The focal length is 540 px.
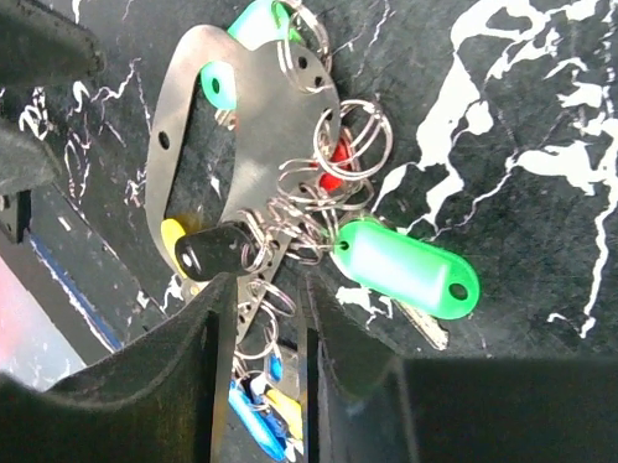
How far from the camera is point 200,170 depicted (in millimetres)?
221

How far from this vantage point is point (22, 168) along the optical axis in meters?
0.129

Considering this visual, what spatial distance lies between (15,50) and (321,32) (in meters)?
0.092

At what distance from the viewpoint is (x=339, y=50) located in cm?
15.9

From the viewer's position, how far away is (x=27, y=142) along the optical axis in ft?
0.412

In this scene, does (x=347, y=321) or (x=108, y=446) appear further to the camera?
(x=347, y=321)

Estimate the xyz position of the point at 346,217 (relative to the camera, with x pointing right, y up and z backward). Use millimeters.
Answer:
(12, 5, -181)

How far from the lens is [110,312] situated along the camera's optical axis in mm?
329

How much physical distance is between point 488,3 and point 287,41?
0.062 metres

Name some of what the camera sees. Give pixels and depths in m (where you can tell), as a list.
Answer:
- green key (404, 269): 0.165 m
- keyring (276, 123)

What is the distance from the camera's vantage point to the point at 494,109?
0.138 meters

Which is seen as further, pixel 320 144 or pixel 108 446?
pixel 320 144

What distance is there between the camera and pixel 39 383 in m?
0.472

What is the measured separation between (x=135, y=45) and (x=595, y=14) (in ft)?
0.558

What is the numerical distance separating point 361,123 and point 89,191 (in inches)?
7.14

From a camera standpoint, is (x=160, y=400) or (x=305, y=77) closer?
(x=160, y=400)

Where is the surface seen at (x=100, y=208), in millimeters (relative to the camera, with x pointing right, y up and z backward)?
(-112, 12, -284)

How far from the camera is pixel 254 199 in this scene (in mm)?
201
